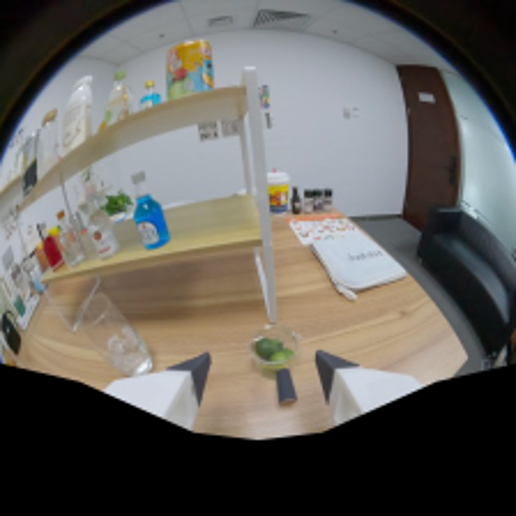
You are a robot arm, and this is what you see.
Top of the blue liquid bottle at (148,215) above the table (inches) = 9
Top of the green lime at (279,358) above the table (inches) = 2
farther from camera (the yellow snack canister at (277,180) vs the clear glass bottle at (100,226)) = yellow snack canister
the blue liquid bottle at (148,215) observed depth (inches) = 8
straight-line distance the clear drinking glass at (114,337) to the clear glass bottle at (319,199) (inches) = 27
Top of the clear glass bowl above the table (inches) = 2
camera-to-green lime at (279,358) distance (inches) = 9
